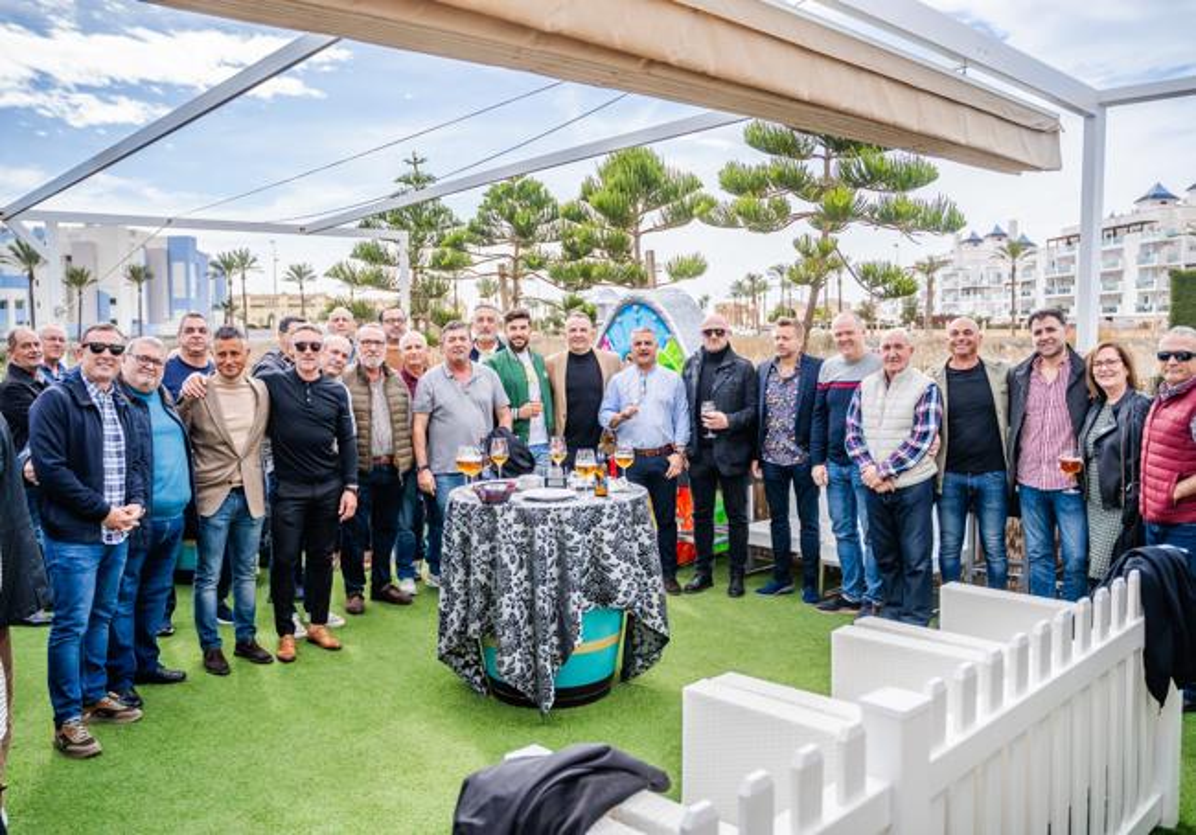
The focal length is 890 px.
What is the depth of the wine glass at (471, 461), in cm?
382.1
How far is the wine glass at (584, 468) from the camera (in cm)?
372.1
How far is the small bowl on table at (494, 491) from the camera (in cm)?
339.5
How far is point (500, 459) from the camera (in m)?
4.156
